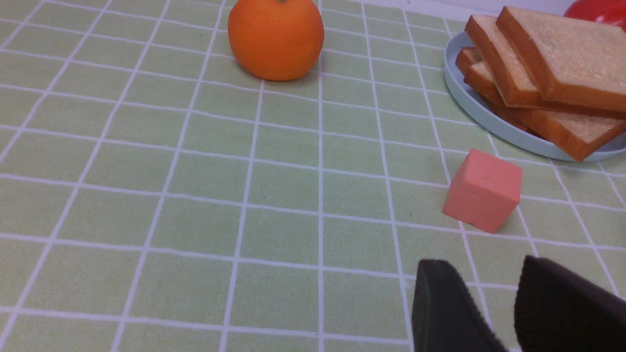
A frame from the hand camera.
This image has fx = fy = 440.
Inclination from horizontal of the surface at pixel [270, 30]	54 deg
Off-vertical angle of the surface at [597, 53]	89 deg
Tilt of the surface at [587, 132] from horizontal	4 deg
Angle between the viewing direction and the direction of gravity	45 deg
